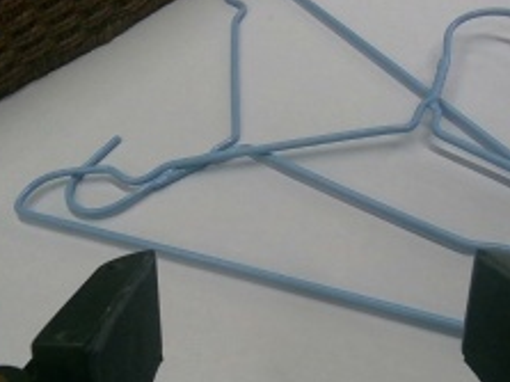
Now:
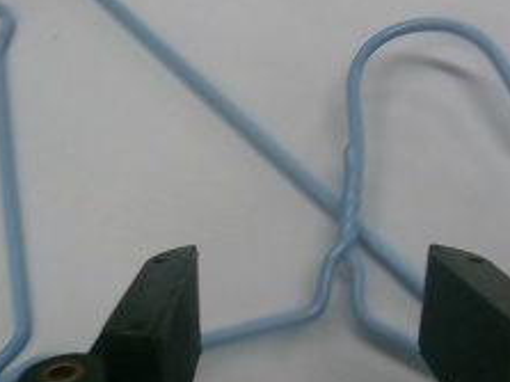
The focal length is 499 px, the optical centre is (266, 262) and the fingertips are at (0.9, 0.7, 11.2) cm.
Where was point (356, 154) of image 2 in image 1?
[445, 61]
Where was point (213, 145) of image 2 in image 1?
[359, 65]
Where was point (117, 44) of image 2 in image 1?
[307, 21]
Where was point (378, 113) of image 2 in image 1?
[461, 57]
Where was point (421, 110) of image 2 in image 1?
[487, 56]
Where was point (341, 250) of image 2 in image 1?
[428, 101]
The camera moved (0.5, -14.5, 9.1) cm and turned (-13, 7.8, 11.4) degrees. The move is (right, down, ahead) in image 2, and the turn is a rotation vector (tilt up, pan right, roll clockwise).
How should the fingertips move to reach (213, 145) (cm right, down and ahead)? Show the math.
In image 1: (359, 65)
Lens distortion: small
Corrected for the turn = (359, 65) rotated by (13, -7.8, -11.4) degrees = (240, -88)
Parallax in y = -88 − 145 = -233 px
Pixels from centre = -88 − 262 = -350 px
Depth = (focal length × move down − pixels from centre × move ahead) / parallax = (499 × (-14.5) − (-350) × 9.1) / (-233) = (-7235.5 − (-3185)) / (-233) = -4050.5 / (-233) = 17.4 cm
Right of the camera = (x − centre x) × depth / focal length = (213 − 266) × 17.4 / 499 = -1.8 cm
Down from the camera = (y − centre y) × depth / focal length = (145 − 262) × 17.4 / 499 = -4.1 cm
Offset = (right, down, depth) − fingertips = (-1.8, -4.1, 17.4) − (0.9, 0.7, 11.2) = (-2.7, -4.8, 6.2) cm
Would the fingertips close on that exact spot? no
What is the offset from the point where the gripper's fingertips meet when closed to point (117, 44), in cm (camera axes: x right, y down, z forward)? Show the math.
In image 1: (307, 21)
Lens distortion: small
Corrected for the turn = (307, 21) rotated by (13, -7.8, -11.4) degrees = (171, -137)
Parallax in y = -137 − 44 = -181 px
Pixels from centre = -137 − 262 = -399 px
Depth = (focal length × move down − pixels from centre × move ahead) / parallax = (499 × (-14.5) − (-399) × 9.1) / (-181) = (-7235.5 − (-3630.9)) / (-181) = -3604.6 / (-181) = 19.9 cm
Right of the camera = (x − centre x) × depth / focal length = (117 − 266) × 19.9 / 499 = -5.9 cm
Down from the camera = (y − centre y) × depth / focal length = (44 − 262) × 19.9 / 499 = -8.7 cm
Offset = (right, down, depth) − fingertips = (-5.9, -8.7, 19.9) − (0.9, 0.7, 11.2) = (-6.8, -9.4, 8.7) cm
Would the fingertips close on that exact spot? no
